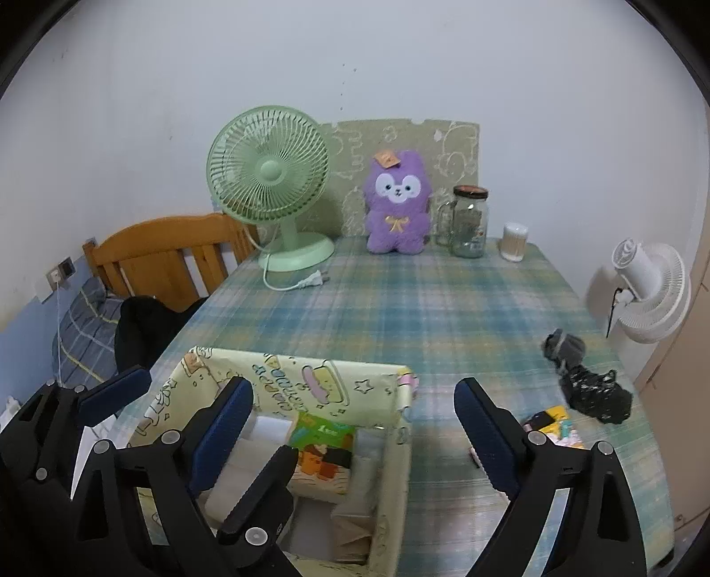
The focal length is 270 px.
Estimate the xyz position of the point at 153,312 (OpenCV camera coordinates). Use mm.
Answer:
(-620, 20, 687)

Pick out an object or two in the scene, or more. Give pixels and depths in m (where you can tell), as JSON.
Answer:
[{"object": "glass jar", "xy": [468, 222]}, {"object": "green cartoon pack", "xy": [324, 448], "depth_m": 0.190}, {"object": "yellow cartoon-print box", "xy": [311, 377], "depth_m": 0.205}, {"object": "green fan", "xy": [271, 178], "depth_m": 0.391}, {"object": "purple plush", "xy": [397, 204], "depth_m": 0.505}, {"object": "swab pot", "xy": [515, 242], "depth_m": 0.481}]

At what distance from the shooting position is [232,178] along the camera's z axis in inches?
15.26

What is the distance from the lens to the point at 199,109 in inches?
19.24

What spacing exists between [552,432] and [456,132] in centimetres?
57.7

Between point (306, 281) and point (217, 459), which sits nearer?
point (217, 459)

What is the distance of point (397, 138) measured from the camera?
0.509 metres

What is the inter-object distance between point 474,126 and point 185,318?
99.7cm

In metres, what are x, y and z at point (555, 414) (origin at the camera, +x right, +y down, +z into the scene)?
(0.200, 0.107, 0.200)

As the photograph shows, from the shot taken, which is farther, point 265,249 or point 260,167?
point 265,249

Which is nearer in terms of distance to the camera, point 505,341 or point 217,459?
point 217,459

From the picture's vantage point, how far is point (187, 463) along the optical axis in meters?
0.062

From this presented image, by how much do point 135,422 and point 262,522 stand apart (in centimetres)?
32.6

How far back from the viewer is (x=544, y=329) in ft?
1.081

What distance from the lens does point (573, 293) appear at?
0.393 m

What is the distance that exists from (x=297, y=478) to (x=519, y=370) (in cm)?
27.4

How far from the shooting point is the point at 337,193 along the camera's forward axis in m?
0.606

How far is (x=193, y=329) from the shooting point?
1.339 feet
